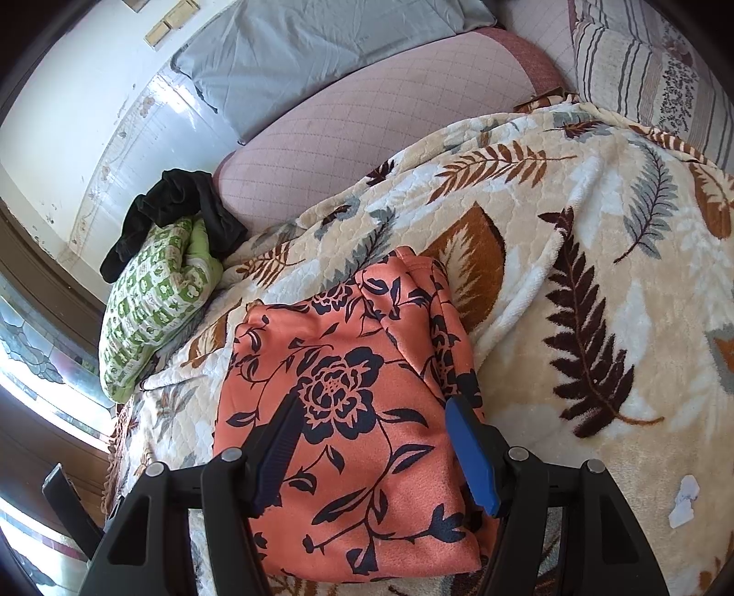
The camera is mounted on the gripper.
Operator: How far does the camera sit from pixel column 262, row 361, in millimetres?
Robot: 243mm
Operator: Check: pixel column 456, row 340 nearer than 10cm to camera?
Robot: No
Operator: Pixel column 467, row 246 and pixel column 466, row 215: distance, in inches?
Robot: 2.0in
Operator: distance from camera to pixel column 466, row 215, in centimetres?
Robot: 28.1cm
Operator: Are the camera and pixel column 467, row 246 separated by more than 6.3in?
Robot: Yes
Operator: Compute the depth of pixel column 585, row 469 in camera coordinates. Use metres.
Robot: 0.061m
